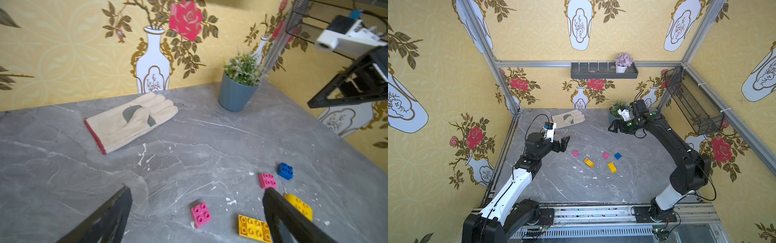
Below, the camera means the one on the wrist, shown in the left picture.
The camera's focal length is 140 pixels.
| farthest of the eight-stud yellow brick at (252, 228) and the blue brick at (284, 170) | The blue brick |
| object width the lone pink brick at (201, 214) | 34mm |
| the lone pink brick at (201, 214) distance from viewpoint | 268mm |
